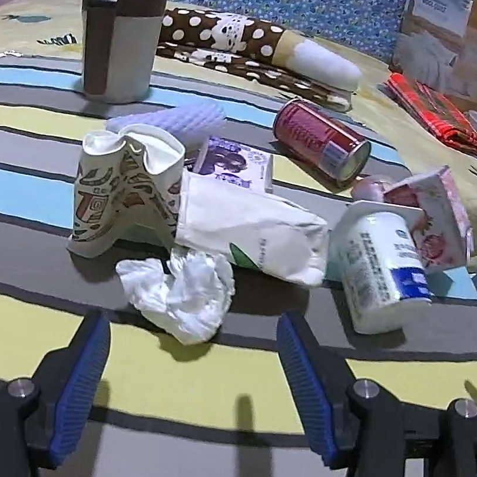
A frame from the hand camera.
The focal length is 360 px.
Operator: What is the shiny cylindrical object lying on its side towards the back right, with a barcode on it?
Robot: A drink can
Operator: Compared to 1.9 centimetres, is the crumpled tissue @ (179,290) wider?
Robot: yep
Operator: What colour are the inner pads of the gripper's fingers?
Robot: Blue
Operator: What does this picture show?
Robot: A gripper with two fingers faces a pile of rubbish, including a crumpled tissue, a can, a crushed paper cup and other used packaging, on a striped cloth.
